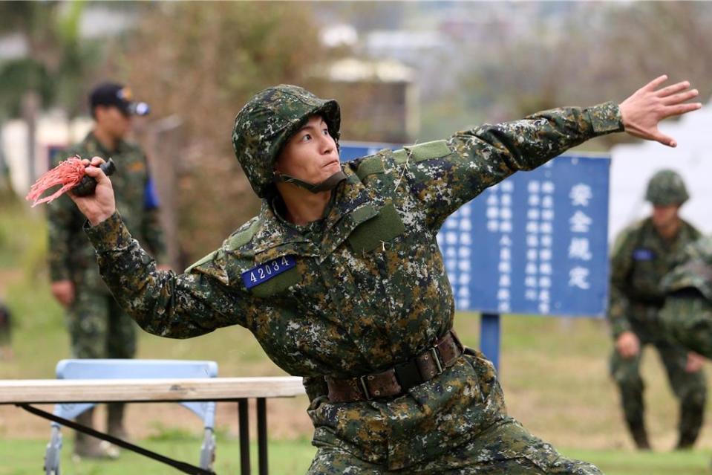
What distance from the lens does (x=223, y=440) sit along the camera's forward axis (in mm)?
18307

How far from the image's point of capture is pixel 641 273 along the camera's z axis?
20710 mm

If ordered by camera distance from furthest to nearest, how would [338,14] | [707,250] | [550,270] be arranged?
[338,14] > [550,270] > [707,250]

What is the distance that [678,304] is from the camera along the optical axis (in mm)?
13246

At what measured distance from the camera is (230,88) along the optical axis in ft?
132

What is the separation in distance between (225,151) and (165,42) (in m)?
2.27

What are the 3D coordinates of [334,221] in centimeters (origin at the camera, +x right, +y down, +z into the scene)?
(-7, -5, 877)

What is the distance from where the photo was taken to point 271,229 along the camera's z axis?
9.00 m

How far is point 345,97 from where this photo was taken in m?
42.8

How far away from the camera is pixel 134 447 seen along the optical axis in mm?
10918

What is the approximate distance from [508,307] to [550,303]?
0.90 ft

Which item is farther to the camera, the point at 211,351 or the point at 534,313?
the point at 211,351

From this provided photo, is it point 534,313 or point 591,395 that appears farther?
point 591,395

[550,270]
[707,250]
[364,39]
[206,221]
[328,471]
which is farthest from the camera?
[364,39]

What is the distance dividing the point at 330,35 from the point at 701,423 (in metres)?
24.8

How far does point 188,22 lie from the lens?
4118cm

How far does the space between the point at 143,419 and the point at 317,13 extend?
26350mm

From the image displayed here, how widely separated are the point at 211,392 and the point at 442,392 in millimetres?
1900

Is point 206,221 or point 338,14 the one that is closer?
point 206,221

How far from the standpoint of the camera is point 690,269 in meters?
13.4

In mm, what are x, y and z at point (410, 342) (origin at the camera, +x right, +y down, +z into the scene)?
(185, 353, 8786)

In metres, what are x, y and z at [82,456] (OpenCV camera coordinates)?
(-1.72, 1.37, 16.38)

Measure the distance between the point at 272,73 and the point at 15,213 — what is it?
2314cm
